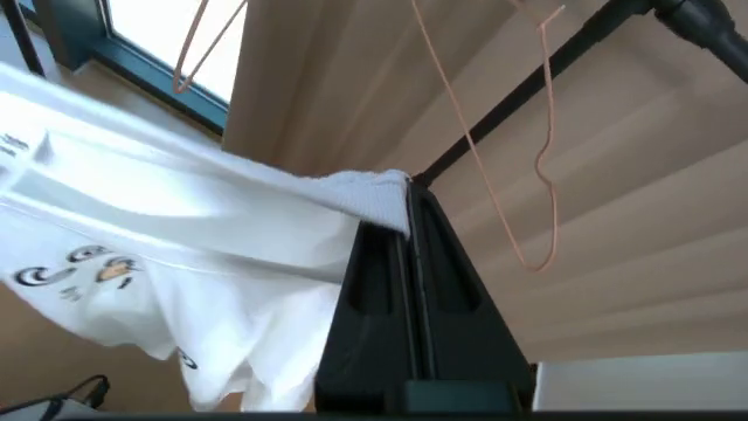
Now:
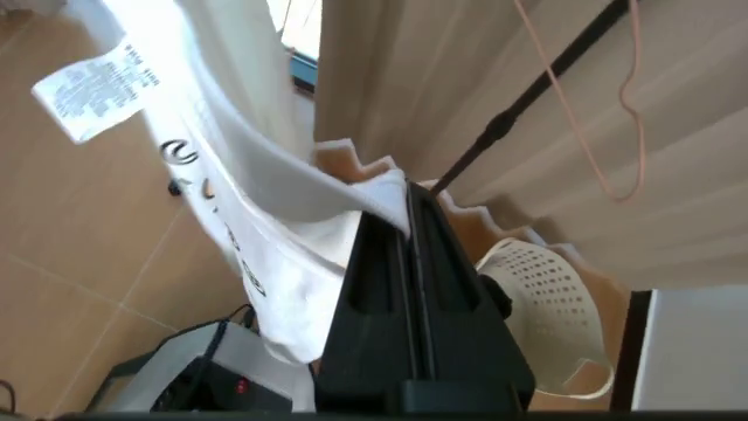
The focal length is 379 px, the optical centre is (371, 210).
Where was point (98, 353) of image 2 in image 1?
out of view
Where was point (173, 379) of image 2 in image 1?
out of view
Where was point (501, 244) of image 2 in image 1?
hidden
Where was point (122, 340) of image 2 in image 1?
out of view
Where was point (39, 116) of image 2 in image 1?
out of view
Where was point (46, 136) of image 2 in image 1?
out of view
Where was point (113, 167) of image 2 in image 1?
out of view
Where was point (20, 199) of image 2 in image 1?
out of view
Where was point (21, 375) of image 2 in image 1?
out of view
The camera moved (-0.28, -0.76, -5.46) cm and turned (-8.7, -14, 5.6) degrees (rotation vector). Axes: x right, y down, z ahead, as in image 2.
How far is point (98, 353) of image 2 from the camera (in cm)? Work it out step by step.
Same point in image 1: out of view, so can't triangulate
Depth by eye: about 113.2 cm
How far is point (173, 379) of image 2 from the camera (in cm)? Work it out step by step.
Same point in image 1: out of view, so can't triangulate
Depth by eye: about 90.8 cm
